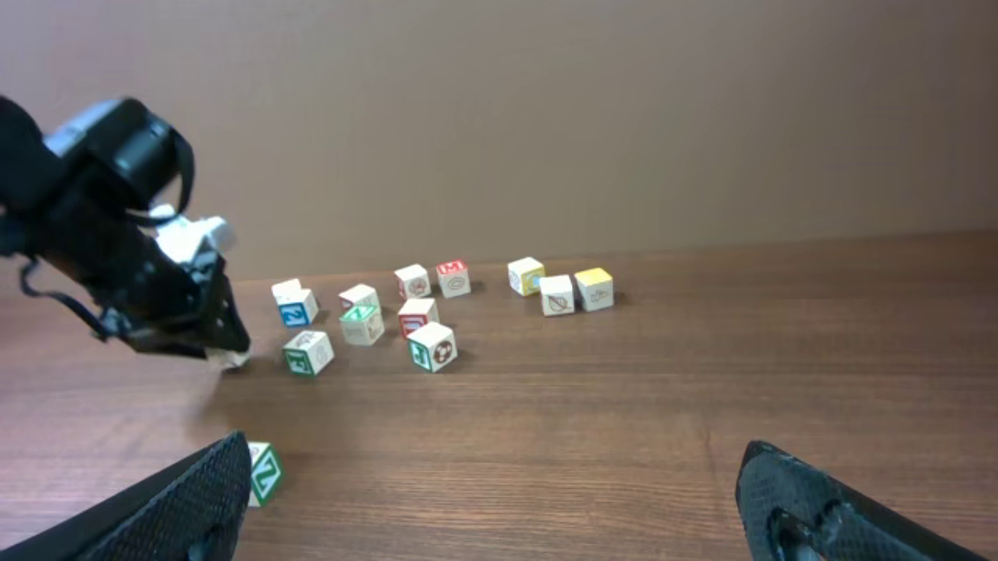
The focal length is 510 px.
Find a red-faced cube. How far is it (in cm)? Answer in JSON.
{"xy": [417, 312], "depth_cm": 48.9}
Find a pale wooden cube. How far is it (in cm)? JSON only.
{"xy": [431, 340], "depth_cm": 44.2}
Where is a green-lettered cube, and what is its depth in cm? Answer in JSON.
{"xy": [268, 469], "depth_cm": 33.8}
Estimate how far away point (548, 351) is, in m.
0.454
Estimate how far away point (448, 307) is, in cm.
55.4
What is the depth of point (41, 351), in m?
0.592
